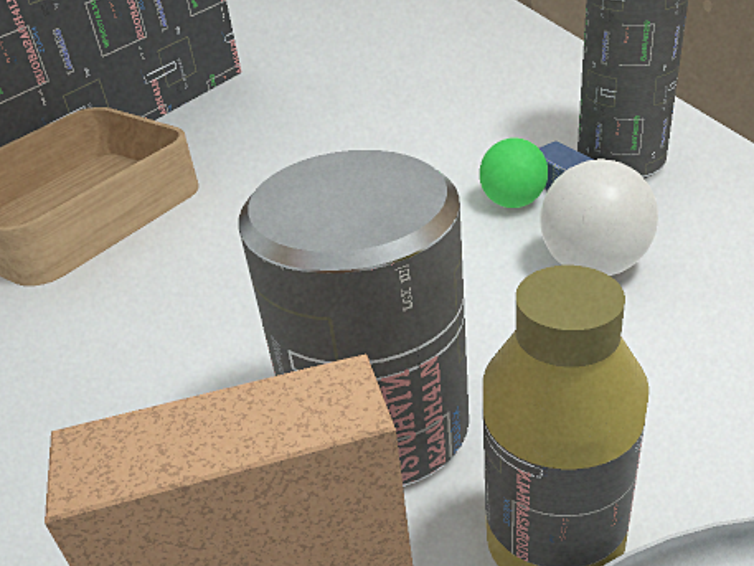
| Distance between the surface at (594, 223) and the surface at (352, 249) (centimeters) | 16.5 |
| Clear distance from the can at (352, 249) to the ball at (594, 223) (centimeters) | 8.6 |
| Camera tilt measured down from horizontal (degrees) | 35 |
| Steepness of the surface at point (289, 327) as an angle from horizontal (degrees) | 90 |
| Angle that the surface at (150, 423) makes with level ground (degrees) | 0 |
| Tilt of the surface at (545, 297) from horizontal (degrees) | 0 |
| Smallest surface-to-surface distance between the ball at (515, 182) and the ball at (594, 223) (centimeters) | 2.9 |
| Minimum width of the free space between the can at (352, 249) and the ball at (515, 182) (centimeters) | 13.2 |
